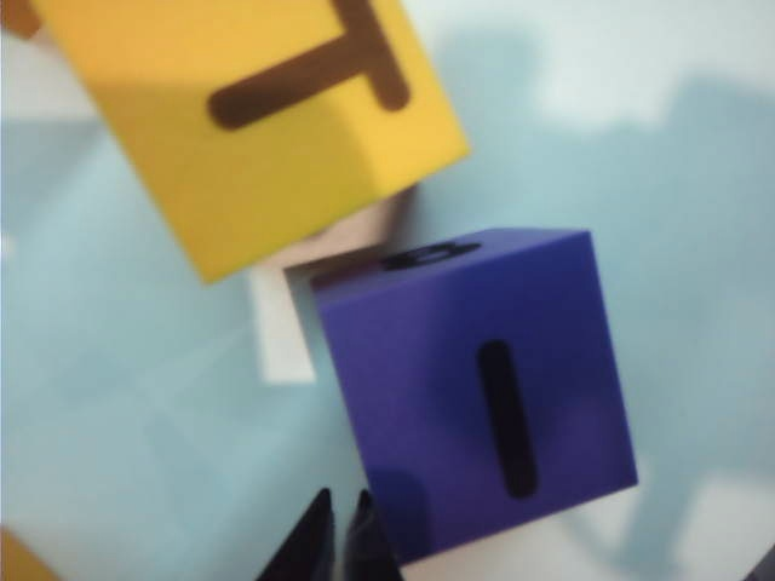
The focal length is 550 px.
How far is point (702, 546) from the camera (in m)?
0.171
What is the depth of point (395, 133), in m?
0.091
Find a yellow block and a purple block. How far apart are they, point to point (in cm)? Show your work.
Yellow block: at (268, 118), depth ≈ 8.7 cm
Purple block: at (469, 341), depth ≈ 9.8 cm
Gap across the image ≈ 4.9 cm
Depth gap = 9.8 - 8.7 = 1.1 cm
Total distance = sqrt(gap across the image^2 + depth gap^2) = sqrt(4.9^2 + 1.1^2) = 5.0 cm
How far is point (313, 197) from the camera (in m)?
0.090
